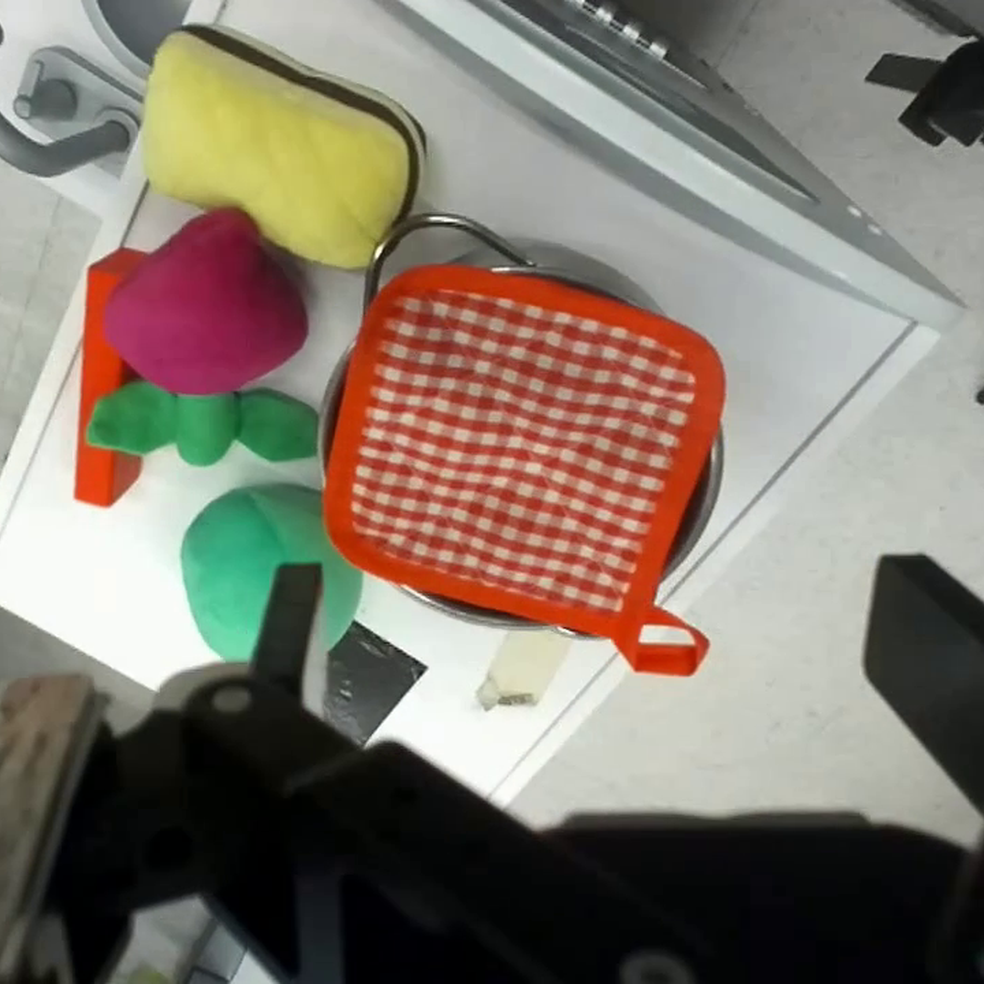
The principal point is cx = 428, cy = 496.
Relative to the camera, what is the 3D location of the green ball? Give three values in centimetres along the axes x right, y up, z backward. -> (-6.0, -1.9, -34.5)
